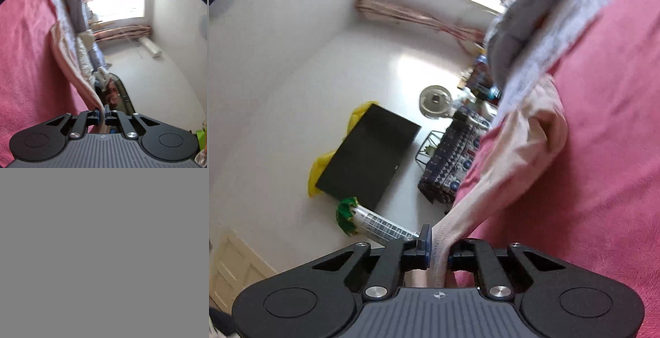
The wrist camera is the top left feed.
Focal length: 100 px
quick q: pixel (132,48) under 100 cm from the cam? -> No
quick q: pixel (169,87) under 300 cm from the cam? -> Yes
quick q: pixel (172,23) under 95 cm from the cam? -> No
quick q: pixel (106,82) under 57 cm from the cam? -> No
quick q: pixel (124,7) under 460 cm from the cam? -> Yes
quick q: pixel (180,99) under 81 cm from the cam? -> No
